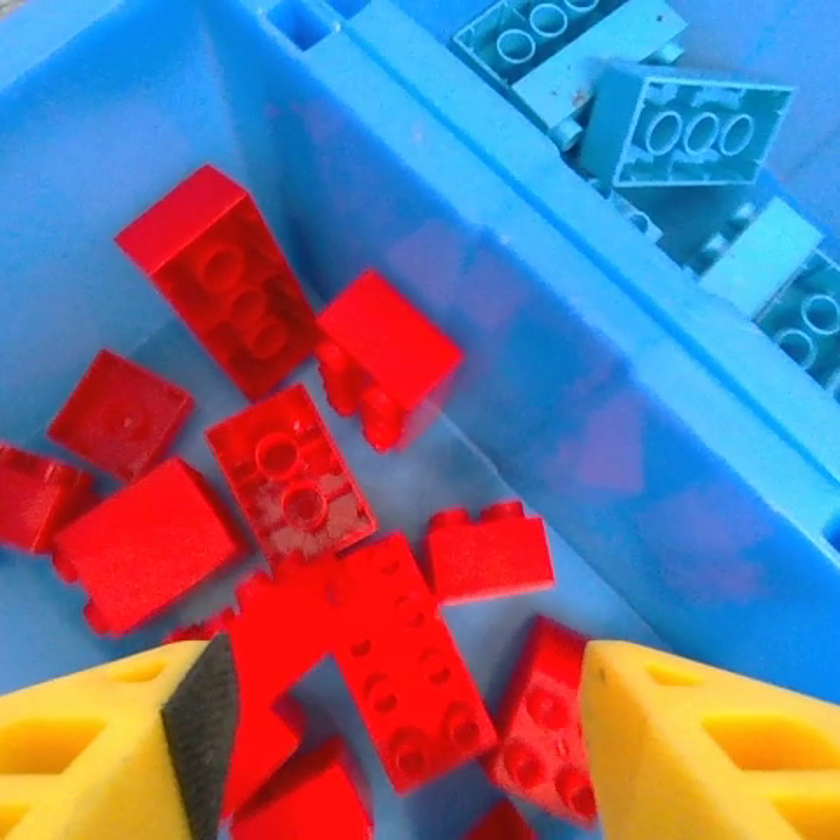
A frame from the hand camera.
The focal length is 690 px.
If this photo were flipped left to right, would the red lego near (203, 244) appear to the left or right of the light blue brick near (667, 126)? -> right
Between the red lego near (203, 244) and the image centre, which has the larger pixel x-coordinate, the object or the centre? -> the centre
